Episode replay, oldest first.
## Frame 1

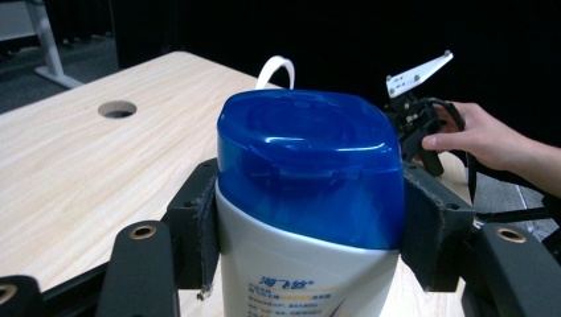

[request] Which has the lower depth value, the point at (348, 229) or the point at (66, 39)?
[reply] point at (348, 229)
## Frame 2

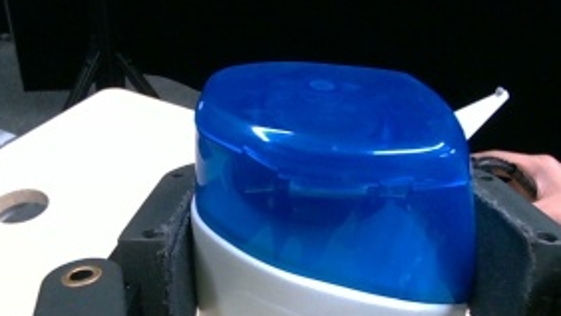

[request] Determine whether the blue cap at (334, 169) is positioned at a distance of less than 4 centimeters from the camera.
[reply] No
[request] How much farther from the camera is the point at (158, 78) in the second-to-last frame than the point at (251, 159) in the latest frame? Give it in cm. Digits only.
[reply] 42.7
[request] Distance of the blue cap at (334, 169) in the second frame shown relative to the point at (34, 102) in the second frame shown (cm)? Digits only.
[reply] 194.1
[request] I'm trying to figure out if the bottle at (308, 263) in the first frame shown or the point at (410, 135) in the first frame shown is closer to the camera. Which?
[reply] bottle at (308, 263) in the first frame shown
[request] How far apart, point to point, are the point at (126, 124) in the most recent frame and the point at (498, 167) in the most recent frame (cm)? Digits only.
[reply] 42.4
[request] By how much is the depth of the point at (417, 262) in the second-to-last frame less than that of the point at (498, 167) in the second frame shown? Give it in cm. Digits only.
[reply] 29.1
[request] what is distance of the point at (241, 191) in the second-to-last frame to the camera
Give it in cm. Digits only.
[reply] 7.3
